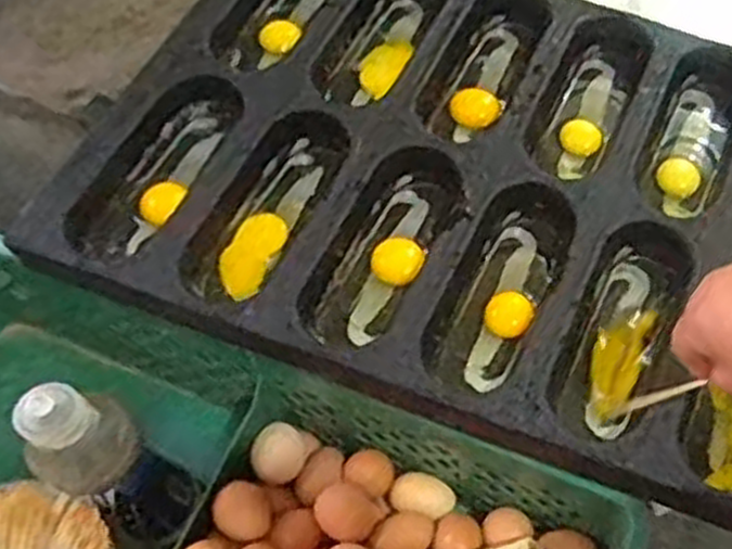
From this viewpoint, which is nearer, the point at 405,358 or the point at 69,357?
the point at 405,358

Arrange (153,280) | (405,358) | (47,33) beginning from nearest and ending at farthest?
(405,358) < (153,280) < (47,33)

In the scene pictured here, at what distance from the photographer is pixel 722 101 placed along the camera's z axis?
72.7cm

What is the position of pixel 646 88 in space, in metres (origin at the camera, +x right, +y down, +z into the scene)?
(0.234, -0.157, 0.699)

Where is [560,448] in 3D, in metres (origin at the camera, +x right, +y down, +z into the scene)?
(0.131, 0.118, 0.572)

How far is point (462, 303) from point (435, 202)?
0.108 m

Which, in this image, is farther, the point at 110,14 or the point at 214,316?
the point at 110,14

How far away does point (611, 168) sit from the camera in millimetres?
669

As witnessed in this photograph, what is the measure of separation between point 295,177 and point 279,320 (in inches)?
6.46

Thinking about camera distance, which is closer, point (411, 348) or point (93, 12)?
point (411, 348)

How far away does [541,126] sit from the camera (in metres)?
0.719

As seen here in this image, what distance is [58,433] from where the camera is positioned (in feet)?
2.096

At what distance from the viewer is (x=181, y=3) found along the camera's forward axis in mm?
947

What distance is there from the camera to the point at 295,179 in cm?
75.7

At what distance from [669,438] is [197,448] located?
1.723 feet

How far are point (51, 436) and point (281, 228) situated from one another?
0.215 metres

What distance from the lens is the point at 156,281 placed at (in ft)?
2.219

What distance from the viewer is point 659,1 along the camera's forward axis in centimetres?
86.3

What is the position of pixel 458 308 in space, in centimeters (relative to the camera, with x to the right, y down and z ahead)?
(7.0, 2.6, 65.1)

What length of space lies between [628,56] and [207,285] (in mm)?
409

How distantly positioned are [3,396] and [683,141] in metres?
0.681

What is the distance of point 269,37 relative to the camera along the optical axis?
2.674 feet

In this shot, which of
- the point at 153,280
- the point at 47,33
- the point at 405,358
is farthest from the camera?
the point at 47,33
